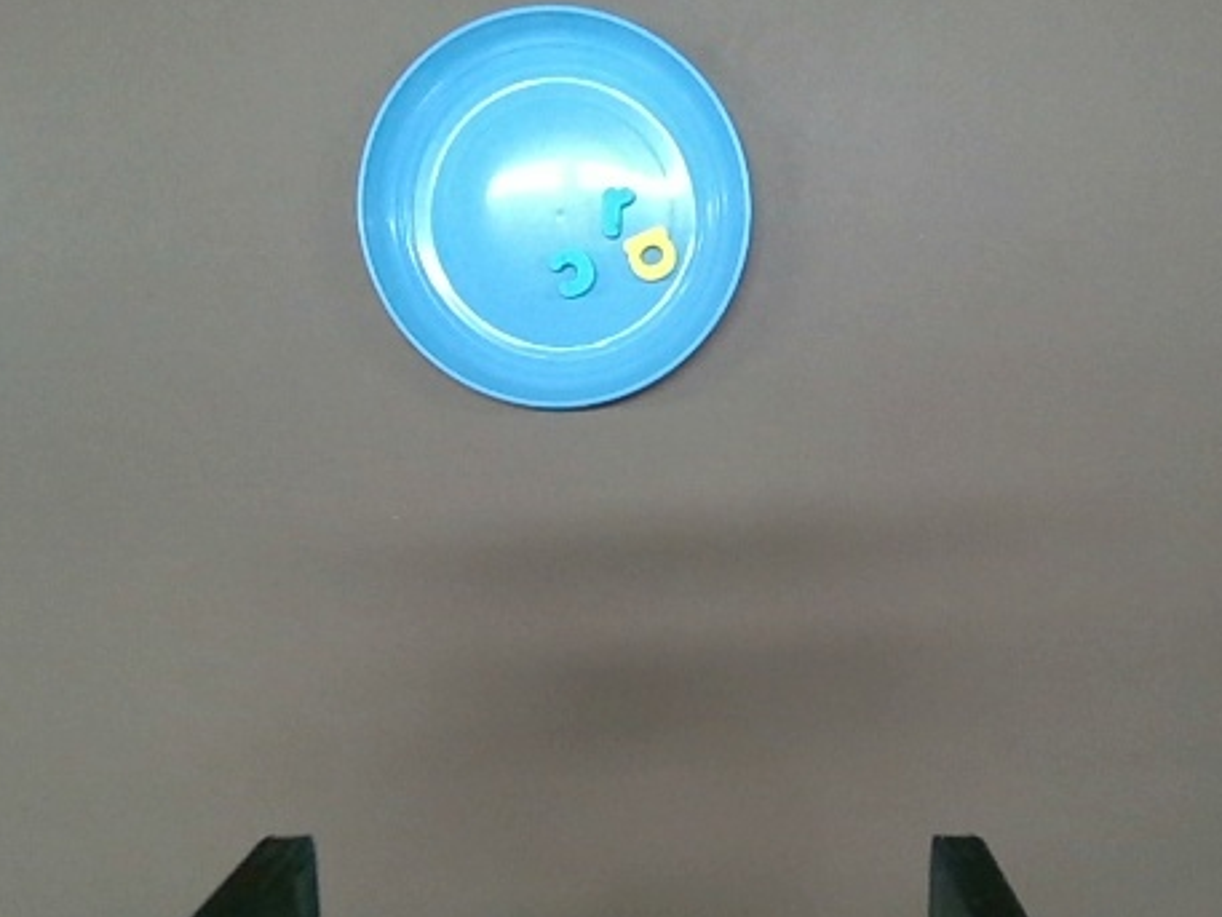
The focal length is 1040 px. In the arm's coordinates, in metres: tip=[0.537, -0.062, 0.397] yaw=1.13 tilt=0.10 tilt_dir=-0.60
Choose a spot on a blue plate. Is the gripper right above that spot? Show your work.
Blue plate: at (557, 180)
Going straight down, the gripper lands at: (685, 443)
Offset right in the image ≈ -0.062 m
Offset up in the image ≈ 0.139 m
Image right, in the arm's axes = (cos(yaw), sin(yaw)) = (cos(1.13), sin(1.13)) = (0.427, 0.904)
Image up, in the arm's axes = (-sin(yaw), cos(yaw)) = (-0.904, 0.427)
Move = offset right × image right + offset up × image up = -0.062 × (0.427, 0.904) + 0.139 × (-0.904, 0.427) = (-0.152, 0.003) m
Goal = tip + move = (0.537, -0.062) + (-0.152, 0.003) = (0.385, -0.059) m
Distance to move = √((-0.152)² + 0.003²) = 0.152 m
Lined up (within 0.02 m)? 0.152 ≥ 0.02, so no
